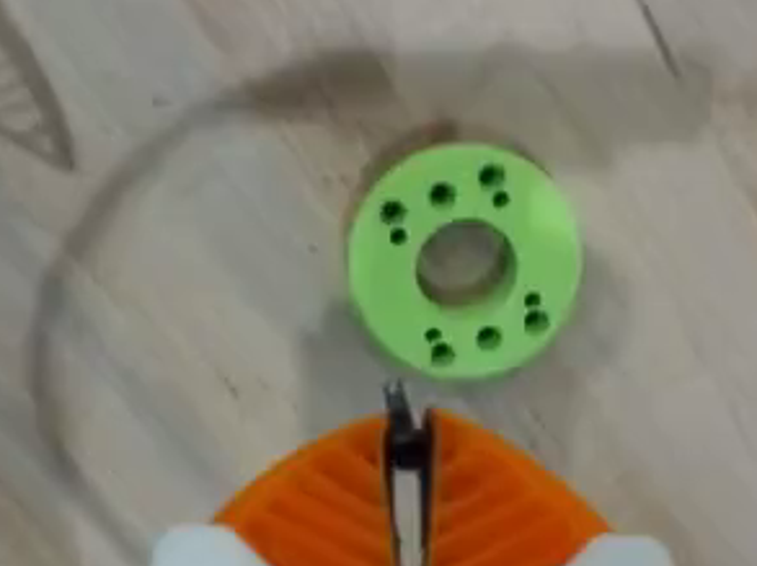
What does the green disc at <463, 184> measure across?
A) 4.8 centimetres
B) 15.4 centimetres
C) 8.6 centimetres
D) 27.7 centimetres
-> C
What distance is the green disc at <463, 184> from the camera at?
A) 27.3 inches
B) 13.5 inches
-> B
